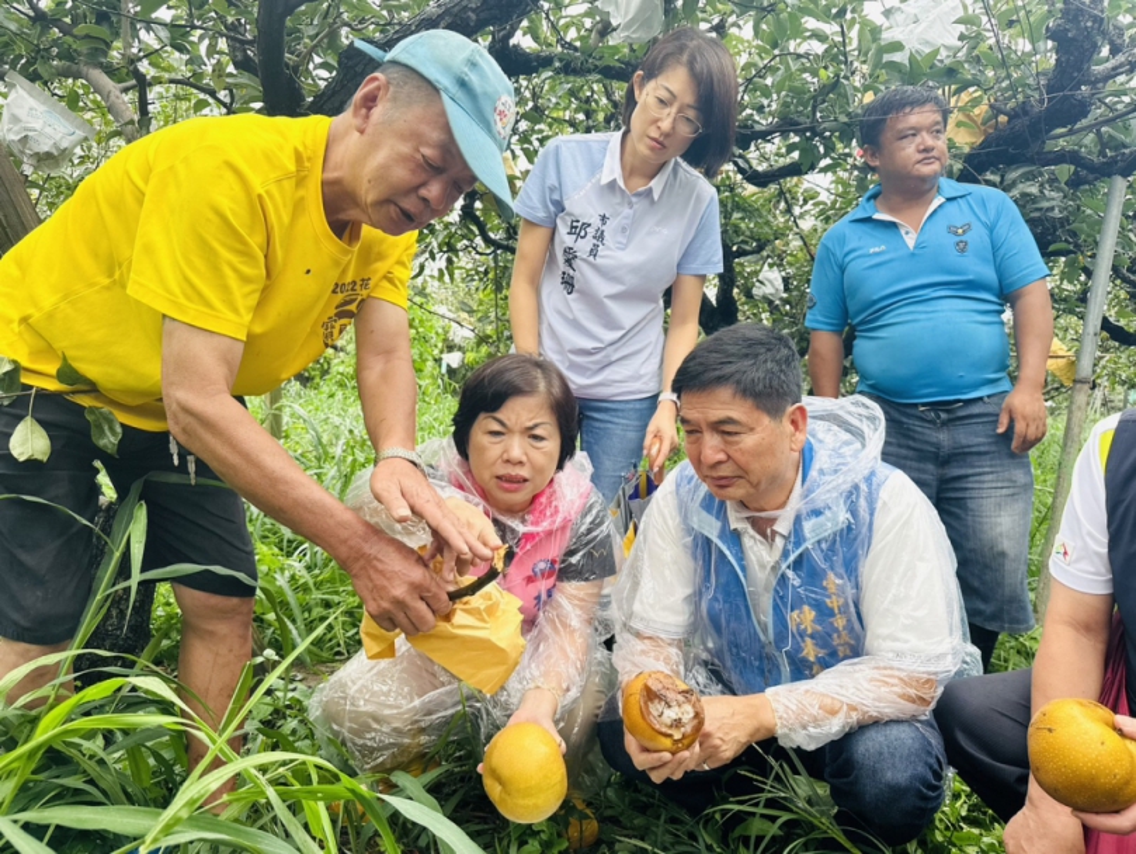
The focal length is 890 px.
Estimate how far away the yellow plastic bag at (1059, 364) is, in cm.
435.5
